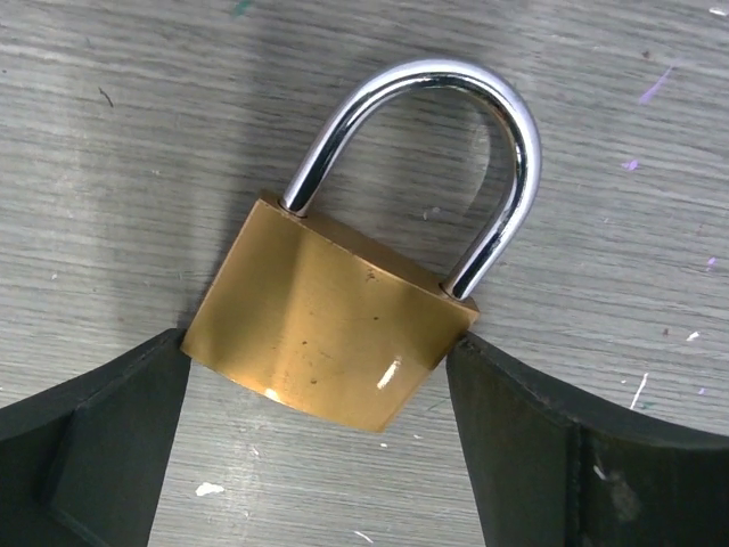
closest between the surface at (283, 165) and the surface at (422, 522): The surface at (283, 165)
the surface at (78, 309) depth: 0.139 m
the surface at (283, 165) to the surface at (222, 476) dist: 0.117 m
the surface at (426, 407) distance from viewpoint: 0.165 m
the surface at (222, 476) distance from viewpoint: 0.175 m
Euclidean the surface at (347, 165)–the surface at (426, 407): 0.085 m
